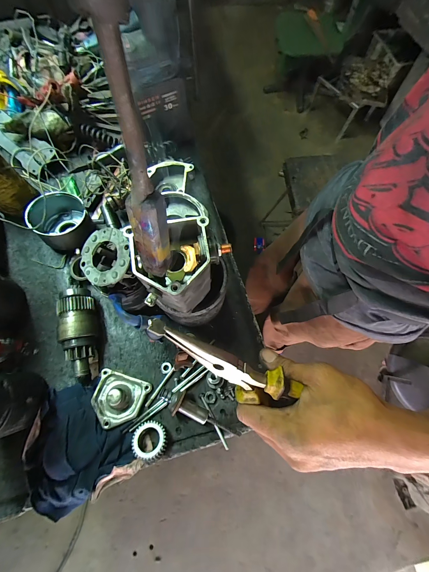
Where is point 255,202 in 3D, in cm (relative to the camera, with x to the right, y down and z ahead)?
(25.8, -52.3, 147.5)

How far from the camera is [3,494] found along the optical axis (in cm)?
33.0

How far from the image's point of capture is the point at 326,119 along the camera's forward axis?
5.620 ft

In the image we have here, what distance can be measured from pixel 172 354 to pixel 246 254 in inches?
41.36

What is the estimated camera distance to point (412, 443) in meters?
0.178

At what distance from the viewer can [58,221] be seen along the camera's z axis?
448 millimetres

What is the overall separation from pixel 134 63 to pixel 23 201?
0.302 m

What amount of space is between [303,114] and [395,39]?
2.662 ft

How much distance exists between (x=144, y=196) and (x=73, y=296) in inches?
11.72

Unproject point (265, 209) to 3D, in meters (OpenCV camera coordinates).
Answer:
(0.318, -0.476, 1.465)

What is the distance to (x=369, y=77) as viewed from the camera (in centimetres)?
156.6

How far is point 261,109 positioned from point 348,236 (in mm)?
1887

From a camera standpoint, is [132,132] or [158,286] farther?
[158,286]

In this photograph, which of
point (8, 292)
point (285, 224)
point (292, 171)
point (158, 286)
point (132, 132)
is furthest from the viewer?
point (285, 224)

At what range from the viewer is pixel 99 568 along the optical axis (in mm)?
939

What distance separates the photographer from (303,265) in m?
0.470

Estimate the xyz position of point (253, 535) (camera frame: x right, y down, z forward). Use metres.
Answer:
(0.163, 1.038, 0.983)

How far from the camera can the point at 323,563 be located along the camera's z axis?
0.990m

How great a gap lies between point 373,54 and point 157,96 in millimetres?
2286

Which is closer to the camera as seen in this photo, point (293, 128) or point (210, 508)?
point (210, 508)

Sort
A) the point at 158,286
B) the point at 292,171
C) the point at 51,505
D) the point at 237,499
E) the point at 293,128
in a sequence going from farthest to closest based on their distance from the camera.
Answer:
1. the point at 293,128
2. the point at 237,499
3. the point at 292,171
4. the point at 51,505
5. the point at 158,286

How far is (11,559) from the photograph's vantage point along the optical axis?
1.030 metres
